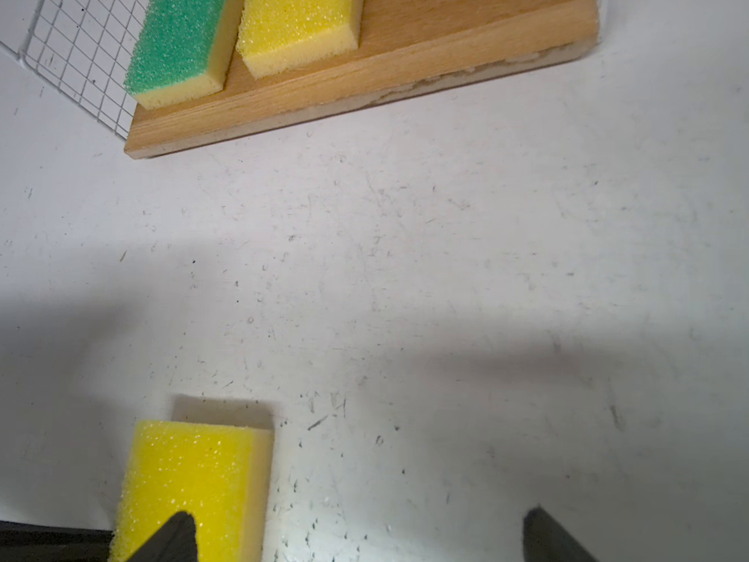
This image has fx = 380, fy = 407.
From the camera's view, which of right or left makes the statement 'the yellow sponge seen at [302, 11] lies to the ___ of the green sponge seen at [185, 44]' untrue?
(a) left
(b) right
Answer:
a
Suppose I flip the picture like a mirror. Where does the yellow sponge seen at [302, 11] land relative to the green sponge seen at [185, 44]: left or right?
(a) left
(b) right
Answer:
a
